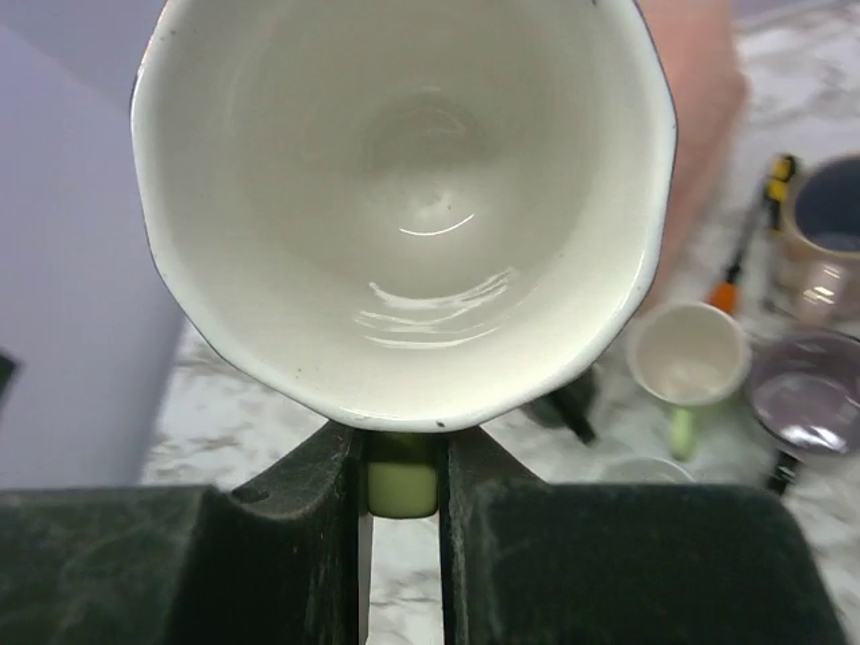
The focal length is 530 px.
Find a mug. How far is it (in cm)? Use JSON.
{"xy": [403, 174], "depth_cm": 11.6}
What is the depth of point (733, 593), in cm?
3.0
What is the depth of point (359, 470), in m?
0.086
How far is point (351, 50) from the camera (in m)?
0.096
